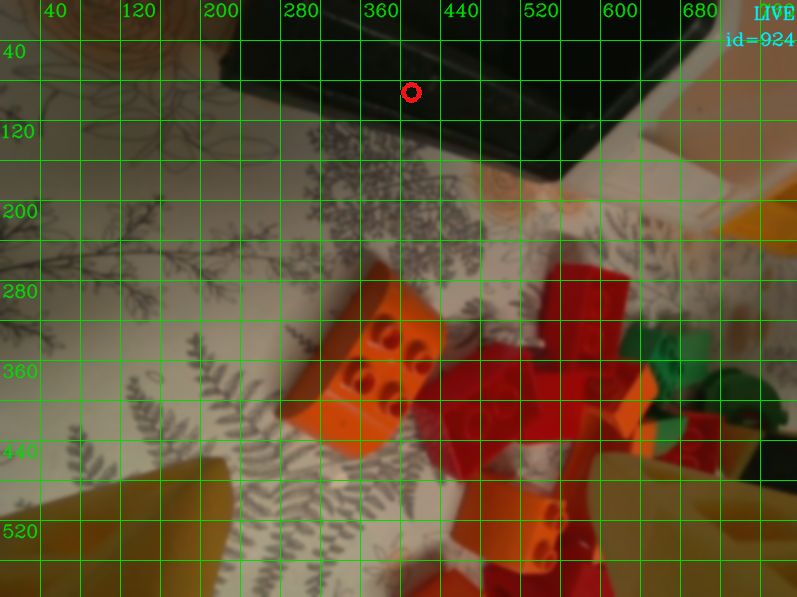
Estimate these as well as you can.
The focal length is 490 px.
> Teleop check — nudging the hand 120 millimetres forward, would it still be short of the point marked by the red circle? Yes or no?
no
